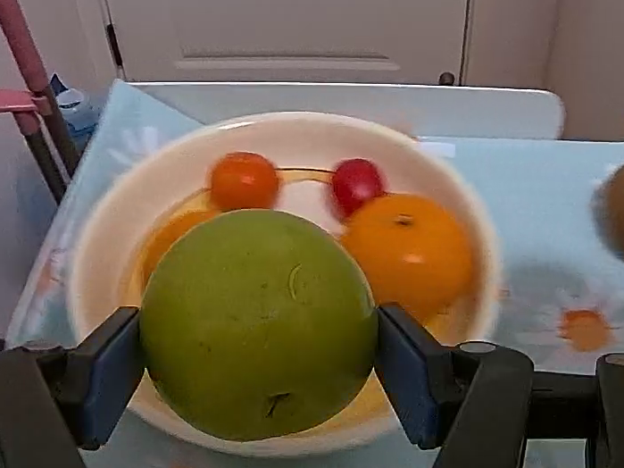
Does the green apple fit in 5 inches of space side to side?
Yes.
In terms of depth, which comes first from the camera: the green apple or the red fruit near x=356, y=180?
The green apple.
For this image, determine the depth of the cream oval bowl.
14.3 inches.
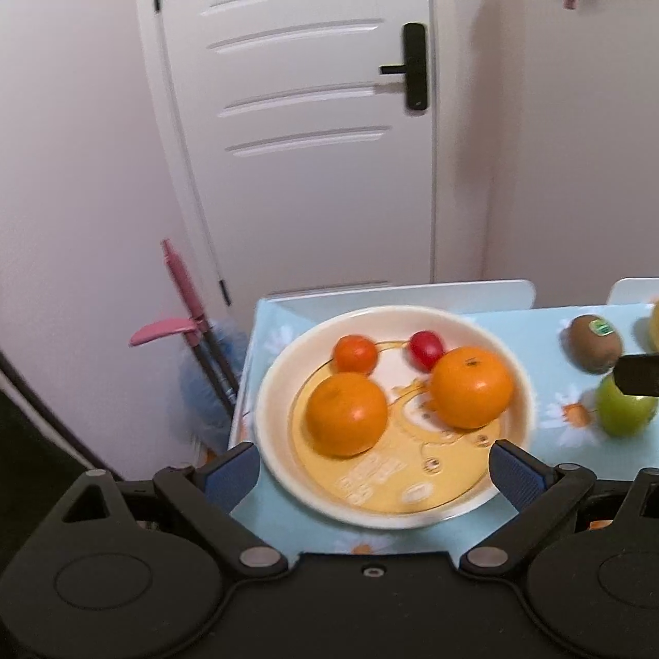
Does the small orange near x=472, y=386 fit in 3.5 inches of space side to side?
Yes.
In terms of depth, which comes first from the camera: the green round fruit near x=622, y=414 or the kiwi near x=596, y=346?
The green round fruit.
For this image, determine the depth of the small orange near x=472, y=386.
10.1 inches.
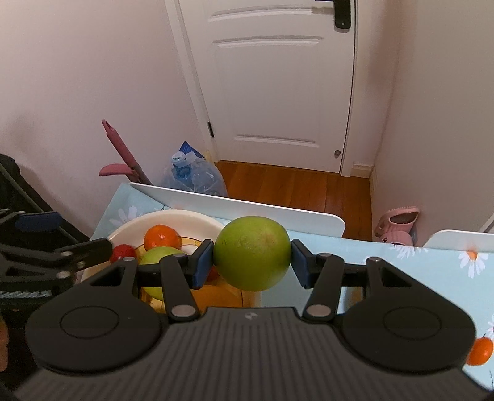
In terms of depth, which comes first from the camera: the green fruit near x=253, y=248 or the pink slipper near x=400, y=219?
The green fruit.
